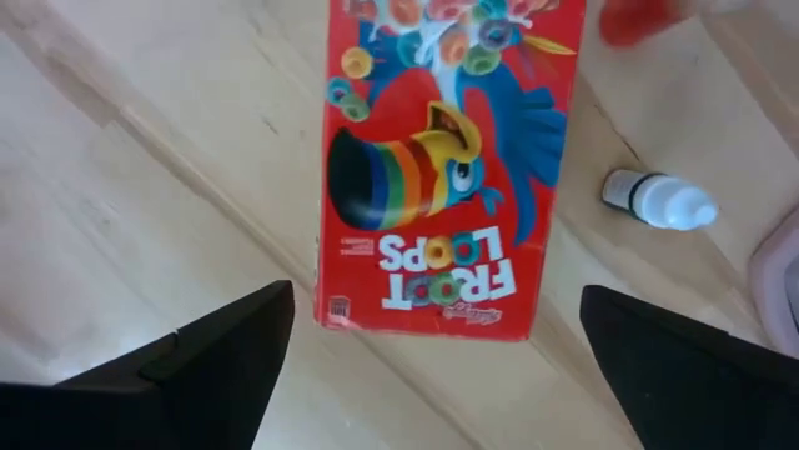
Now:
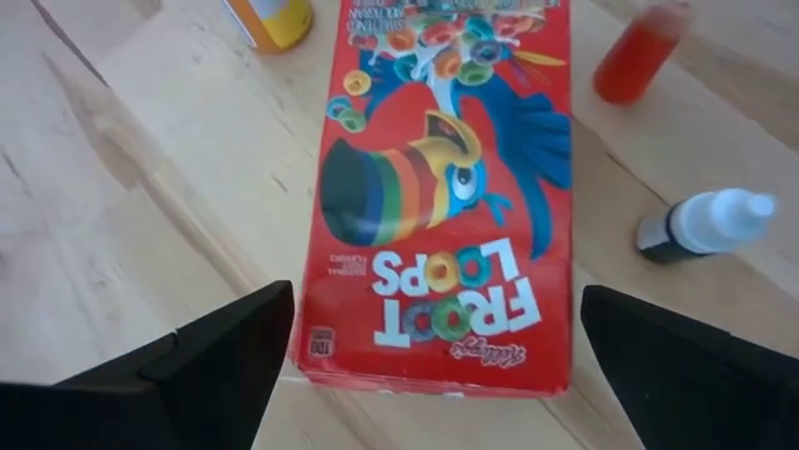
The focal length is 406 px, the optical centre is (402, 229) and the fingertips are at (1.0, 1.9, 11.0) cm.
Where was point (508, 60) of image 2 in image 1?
[517, 46]
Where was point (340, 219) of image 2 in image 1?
[348, 208]
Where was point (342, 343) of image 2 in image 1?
[356, 307]
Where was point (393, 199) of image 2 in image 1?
[397, 190]
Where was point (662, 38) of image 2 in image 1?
[672, 13]
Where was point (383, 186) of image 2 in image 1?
[388, 179]
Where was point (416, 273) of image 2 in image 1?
[416, 253]
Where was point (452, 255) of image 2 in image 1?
[448, 239]
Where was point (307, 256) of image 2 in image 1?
[321, 239]
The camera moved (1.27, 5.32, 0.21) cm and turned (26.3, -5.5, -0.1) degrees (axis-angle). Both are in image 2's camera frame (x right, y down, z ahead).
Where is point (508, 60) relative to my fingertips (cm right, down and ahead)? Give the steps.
Match in image 1: (517, 46)
Lens distortion: small
With the camera's turn undone = (517, 46) rotated by (-26.3, 5.5, 0.1) degrees = (549, 241)
Disparity in y = 241 - 60 = 181 px
Pixels from centre = 241 - 229 = 12 px
Depth = (focal length * move down - pixels from centre * move ahead) / disparity = (406 * 5.32 - 12 * 0.21) / 181 = (2159.92 - 2.52) / 181 = 2157.4 / 181 = 11.9 cm
Right of the camera = (x - centre x) * depth / focal length = (508 - 402) * 11.9 / 406 = 3.1 cm
Down from the camera = (y - centre y) * depth / focal length = (60 - 229) * 11.9 / 406 = -5.0 cm
Offset = (right, down, depth) - fingertips = (3.1, -5.0, 11.9) - (1.0, 1.9, 11.0) = (2.1, -6.9, 0.9) cm
Would closing now pinch that exact spot? no
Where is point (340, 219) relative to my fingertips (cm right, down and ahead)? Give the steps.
Match in image 1: (348, 208)
Lens distortion: small
With the camera's turn undone = (348, 208) rotated by (-26.3, 5.5, 0.1) degrees = (385, 404)
Disparity in y = 404 - 219 = 185 px
Pixels from centre = 404 - 229 = 175 px
Depth = (focal length * move down - pixels from centre * move ahead) / disparity = (406 * 5.32 - 175 * 0.21) / 185 = (2159.92 - 36.75) / 185 = 2123.17 / 185 = 11.5 cm
Right of the camera = (x - centre x) * depth / focal length = (340 - 402) * 11.5 / 406 = -1.8 cm
Down from the camera = (y - centre y) * depth / focal length = (219 - 229) * 11.5 / 406 = -0.3 cm
Offset = (right, down, depth) - fingertips = (-1.8, -0.3, 11.5) - (1.0, 1.9, 11.0) = (-2.8, -2.2, 0.5) cm
Would closing now pinch that exact spot? no
